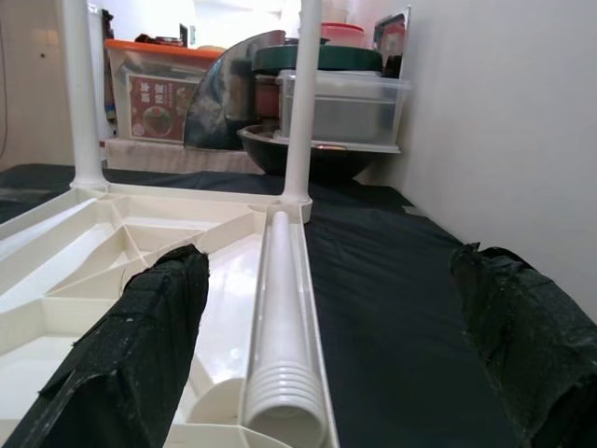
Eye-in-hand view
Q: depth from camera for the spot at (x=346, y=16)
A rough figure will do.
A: 1.20 meters.
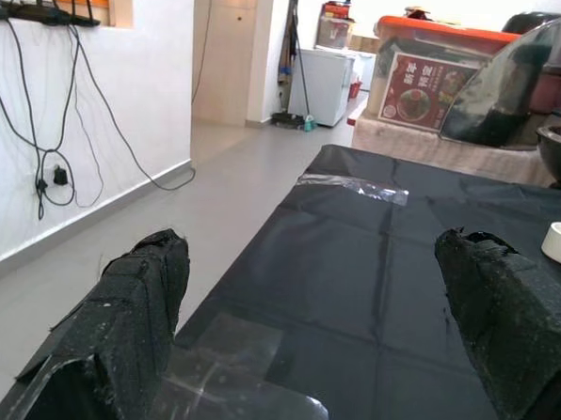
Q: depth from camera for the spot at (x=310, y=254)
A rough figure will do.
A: 0.36 meters.
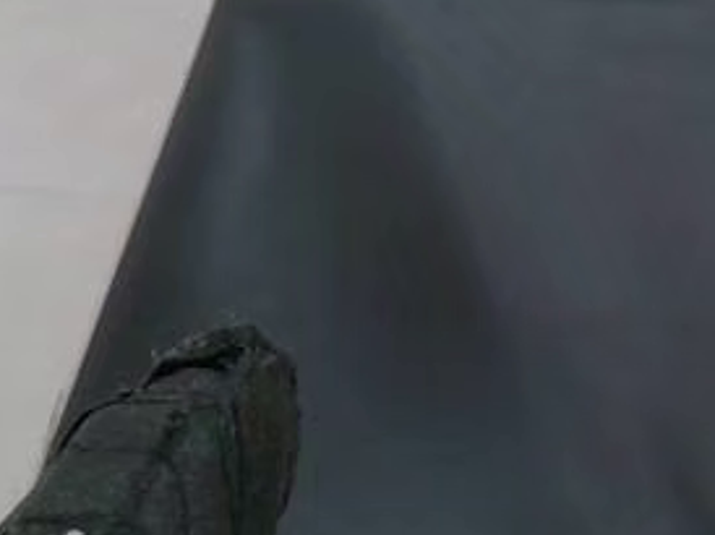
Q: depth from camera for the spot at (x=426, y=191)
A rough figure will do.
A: 0.20 meters.
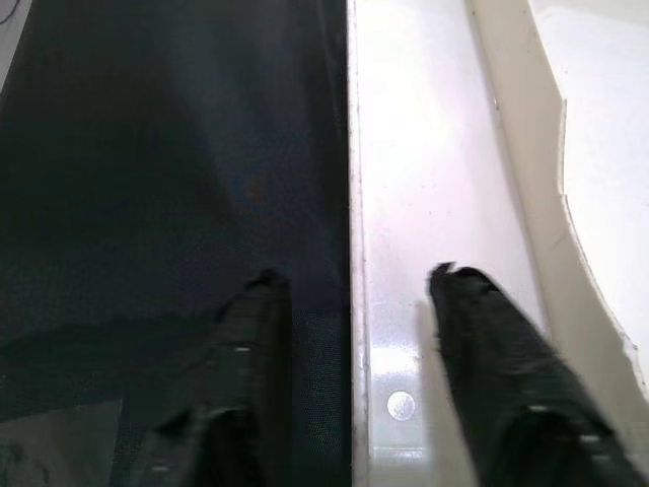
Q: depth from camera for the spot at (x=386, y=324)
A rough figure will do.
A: 0.12 meters.
